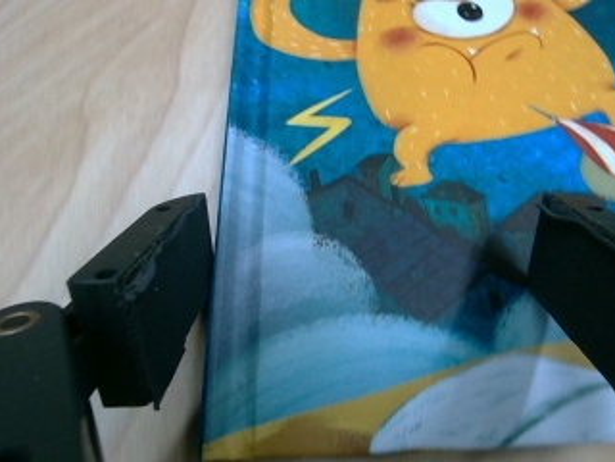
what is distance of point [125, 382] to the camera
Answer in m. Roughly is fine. around 0.07 meters
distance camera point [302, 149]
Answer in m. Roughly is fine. around 0.11 meters
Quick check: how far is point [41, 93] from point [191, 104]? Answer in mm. around 41 millimeters
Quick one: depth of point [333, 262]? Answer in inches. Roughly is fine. around 4 inches
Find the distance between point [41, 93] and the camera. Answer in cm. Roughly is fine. around 12 centimeters
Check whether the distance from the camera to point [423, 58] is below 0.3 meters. yes
